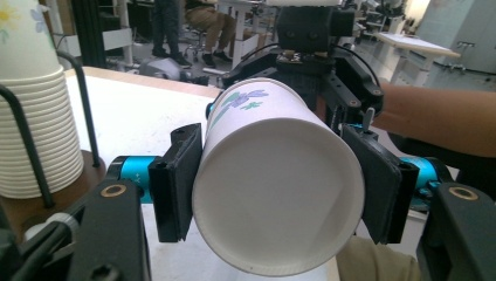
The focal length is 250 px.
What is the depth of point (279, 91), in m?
0.121
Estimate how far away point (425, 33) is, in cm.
330.8
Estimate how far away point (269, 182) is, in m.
0.081
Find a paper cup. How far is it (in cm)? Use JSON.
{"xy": [277, 190], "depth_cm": 8.1}
